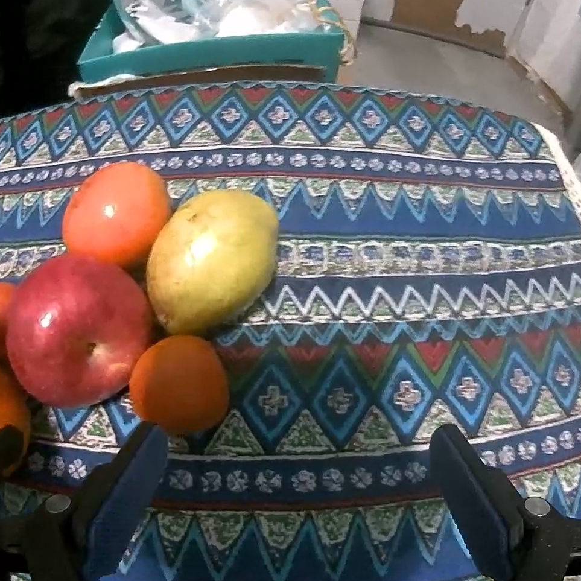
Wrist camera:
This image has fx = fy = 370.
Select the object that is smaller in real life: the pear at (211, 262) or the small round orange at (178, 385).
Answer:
The small round orange
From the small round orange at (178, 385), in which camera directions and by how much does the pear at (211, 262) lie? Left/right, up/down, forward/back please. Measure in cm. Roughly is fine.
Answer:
Right by 1 cm, then up by 5 cm, then forward by 1 cm
